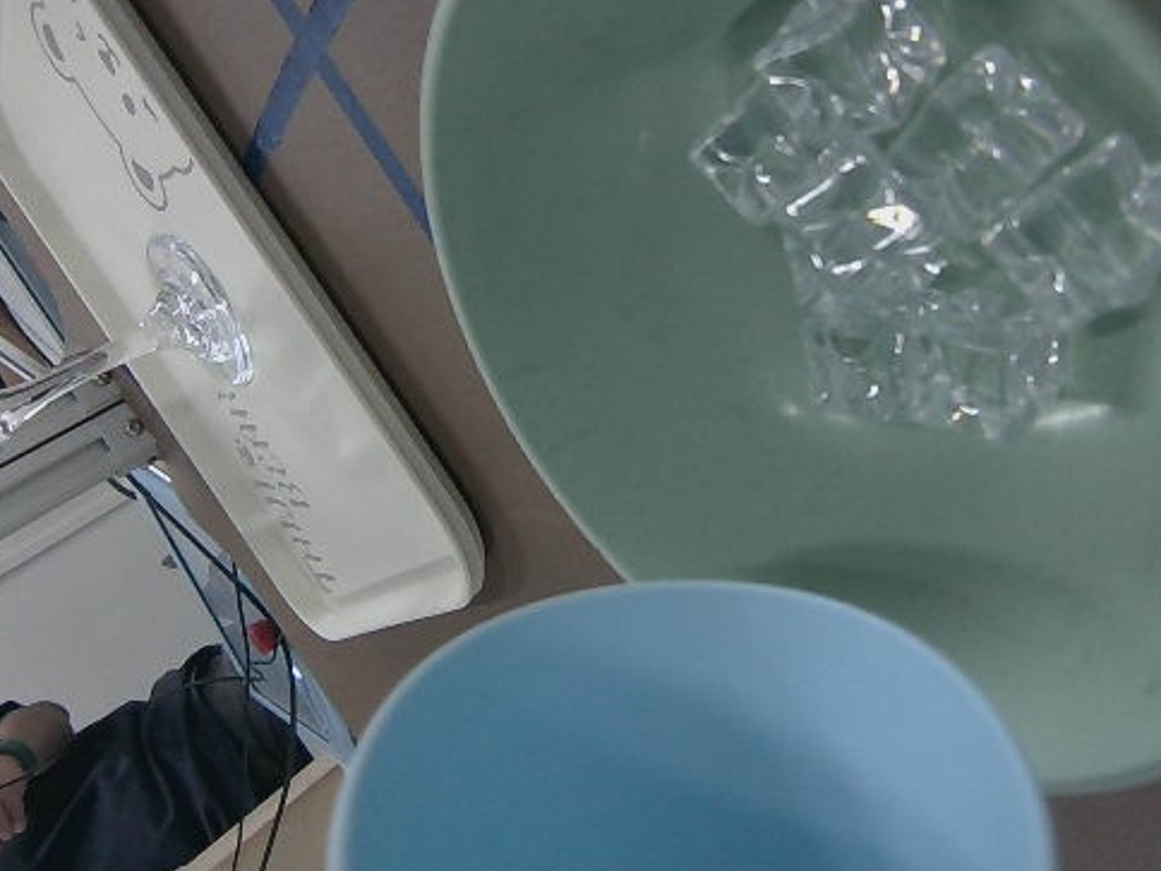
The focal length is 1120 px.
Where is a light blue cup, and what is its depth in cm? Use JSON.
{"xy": [711, 742], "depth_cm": 18.5}
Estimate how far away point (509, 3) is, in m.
0.156
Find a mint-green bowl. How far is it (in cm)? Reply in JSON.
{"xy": [1121, 567], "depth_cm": 16.4}
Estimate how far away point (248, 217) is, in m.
0.360
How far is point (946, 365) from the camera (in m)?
0.184
